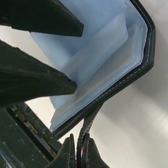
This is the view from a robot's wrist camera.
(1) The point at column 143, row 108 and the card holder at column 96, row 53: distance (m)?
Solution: 0.067 m
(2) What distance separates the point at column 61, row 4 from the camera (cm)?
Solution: 19.5 cm
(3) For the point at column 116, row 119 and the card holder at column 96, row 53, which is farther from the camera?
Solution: the point at column 116, row 119
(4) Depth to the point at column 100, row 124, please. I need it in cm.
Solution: 23.9 cm
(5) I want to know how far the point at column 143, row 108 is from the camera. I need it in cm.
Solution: 21.2 cm
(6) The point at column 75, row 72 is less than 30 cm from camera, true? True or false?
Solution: true
